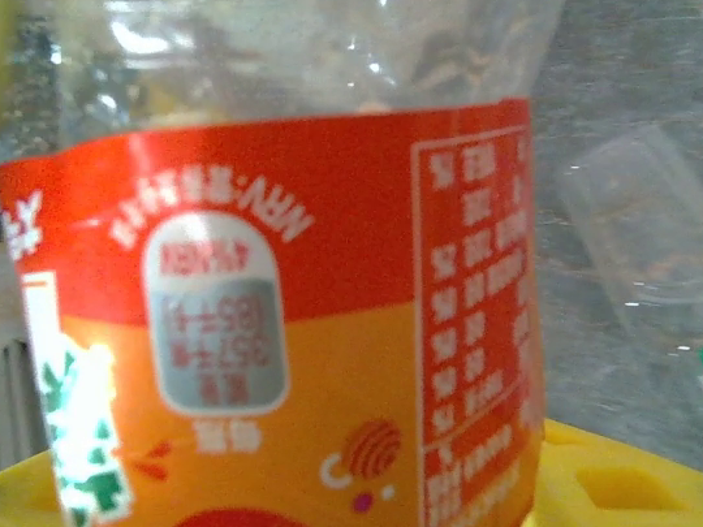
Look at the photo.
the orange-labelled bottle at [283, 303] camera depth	0.05 m
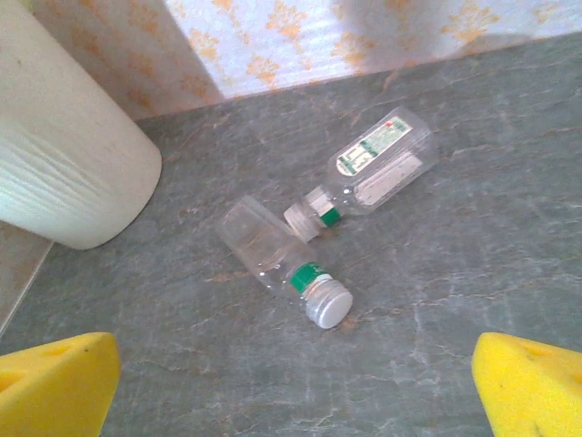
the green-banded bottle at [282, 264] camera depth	0.33 m
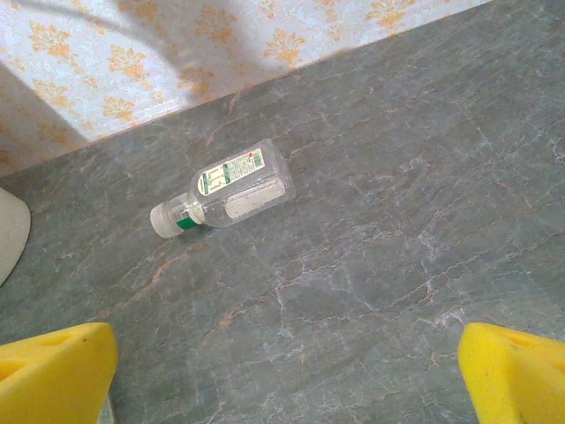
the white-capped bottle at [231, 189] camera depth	0.35 m
